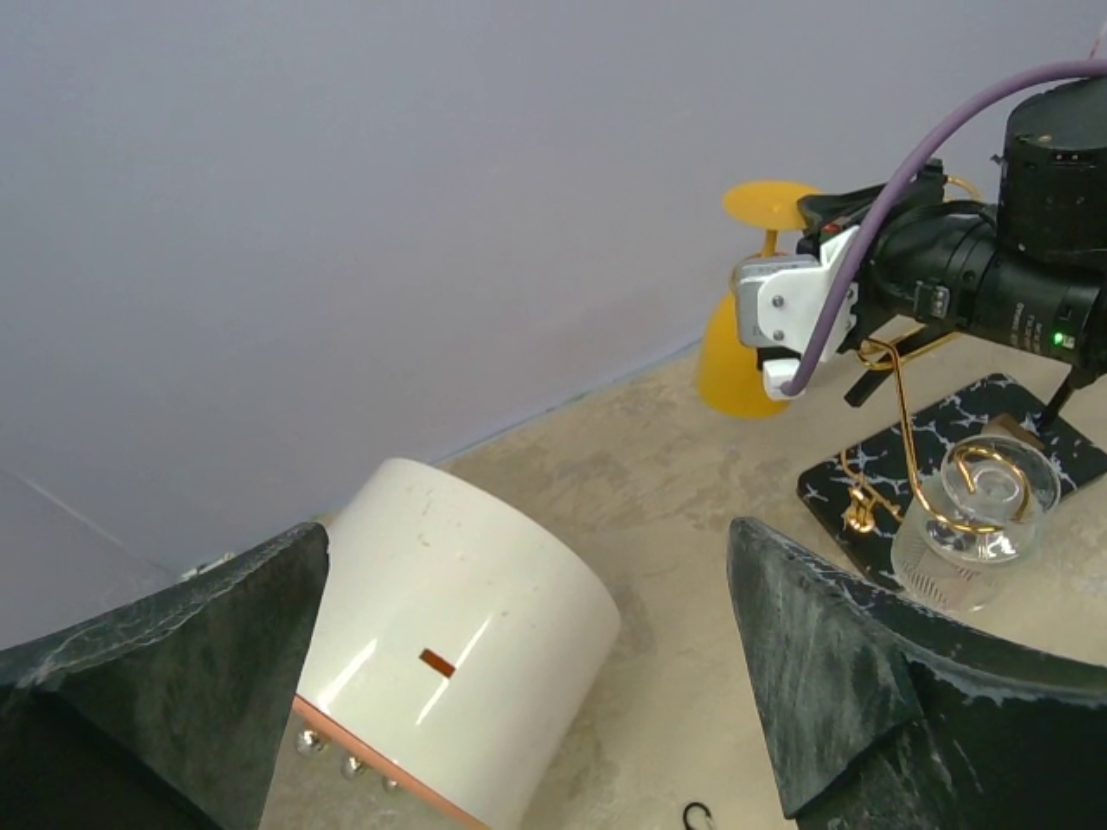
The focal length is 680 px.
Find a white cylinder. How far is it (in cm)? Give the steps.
Pixel: (462, 638)
Endpoints: (375, 767), (512, 508)
Apparent span = √((512 − 375)² + (767 − 508)²) = 293 px
True span ≈ 16.9 cm
Depth = focal length × true span ÷ apparent span = 680 × 16.9 ÷ 293 = 39.2 cm
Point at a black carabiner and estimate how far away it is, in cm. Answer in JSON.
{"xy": [694, 804], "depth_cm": 53.9}
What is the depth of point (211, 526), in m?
0.733
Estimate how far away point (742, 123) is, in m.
0.647
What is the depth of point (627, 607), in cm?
64.4
